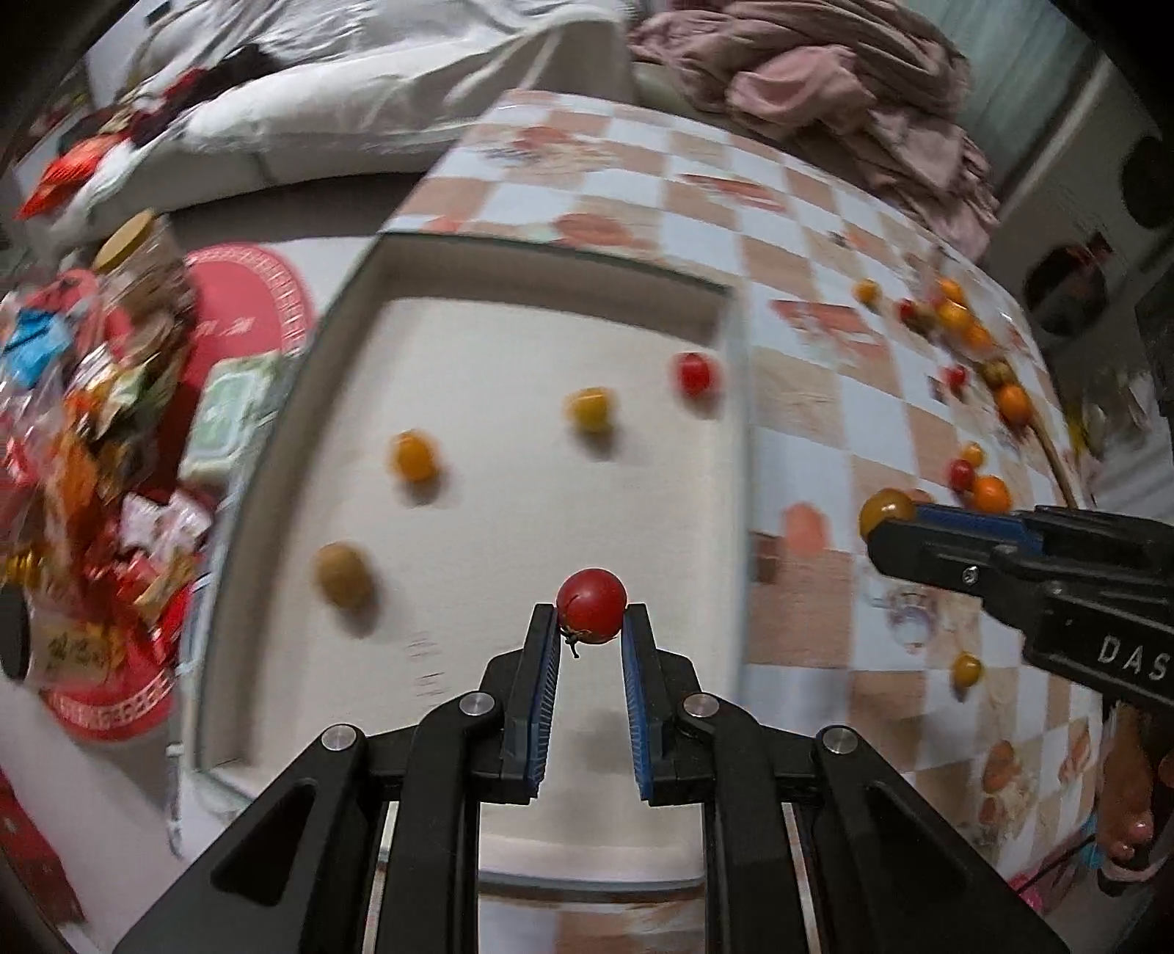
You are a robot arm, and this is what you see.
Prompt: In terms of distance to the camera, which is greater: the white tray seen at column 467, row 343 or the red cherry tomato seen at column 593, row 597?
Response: I'd go with the white tray.

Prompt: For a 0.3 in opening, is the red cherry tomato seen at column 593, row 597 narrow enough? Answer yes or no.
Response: No

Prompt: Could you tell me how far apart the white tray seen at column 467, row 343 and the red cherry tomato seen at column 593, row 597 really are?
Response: Roughly 6.7 in in a straight line.

